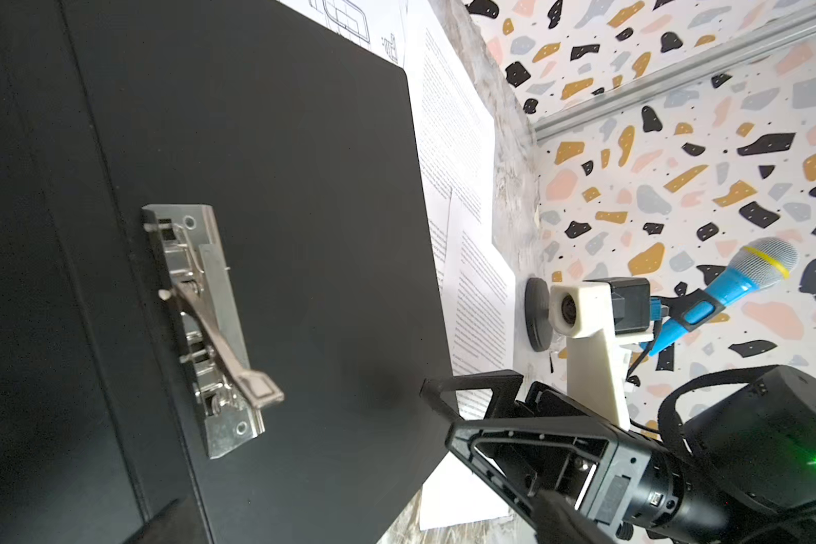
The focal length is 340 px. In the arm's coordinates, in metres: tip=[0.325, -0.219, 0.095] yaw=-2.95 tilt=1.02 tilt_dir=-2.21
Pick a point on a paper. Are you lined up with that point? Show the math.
Paper: pixel (365, 19)
Going straight down, the gripper lands at: (214, 469)
Error right in the picture ≈ 0.094 m
Error up in the picture ≈ 0.280 m
Picture right, in the arm's axes = (cos(yaw), sin(yaw)) = (cos(-2.95), sin(-2.95)) = (-0.982, -0.190)
Picture up, in the arm's axes = (-sin(yaw), cos(yaw)) = (0.190, -0.982)
Move = error right · picture right + error up · picture up = 0.094 · (-0.982, -0.190) + 0.280 · (0.190, -0.982) = (-0.039, -0.293) m
Goal = tip + move = (0.325, -0.219) + (-0.039, -0.293) = (0.286, -0.512) m
Length of the move = √((-0.039)² + (-0.293)²) = 0.296 m
Lined up (within 0.02 m)? 0.296 ≥ 0.02, so no
